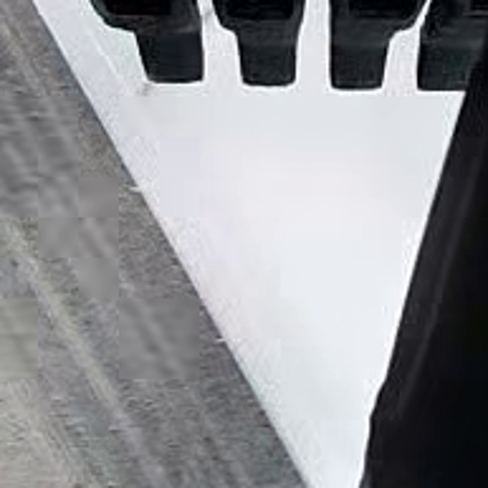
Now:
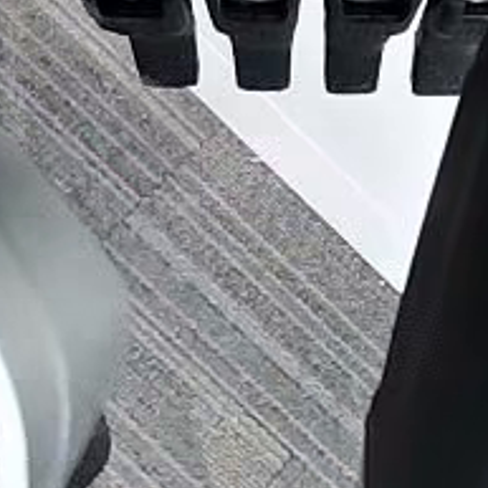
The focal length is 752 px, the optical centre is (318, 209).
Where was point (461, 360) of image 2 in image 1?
on the gripper
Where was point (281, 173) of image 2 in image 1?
[154, 209]
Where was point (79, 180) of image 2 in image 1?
out of view
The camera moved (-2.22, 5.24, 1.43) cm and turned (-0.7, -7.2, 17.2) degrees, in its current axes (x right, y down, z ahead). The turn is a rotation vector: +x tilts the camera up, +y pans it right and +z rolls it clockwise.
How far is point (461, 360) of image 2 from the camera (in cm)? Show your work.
In image 1: it moves with the camera, so can't triangulate
Depth ≈ 5.3 cm
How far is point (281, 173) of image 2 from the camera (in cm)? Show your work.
In image 1: (154, 209)
Lens distortion: small
Without the rotation = (154, 209) rotated by (0.7, 7.2, -17.2) degrees = (255, 234)
Disparity in y = 234 - 173 = 61 px
Pixels from centre = 234 - 209 = 25 px
Depth = (focal length * move down - pixels from centre * move ahead) / disparity = (752 * 5.24 - 25 * 1.43) / 61 = (3940.48 - 35.75) / 61 = 3904.73 / 61 = 64.0 cm
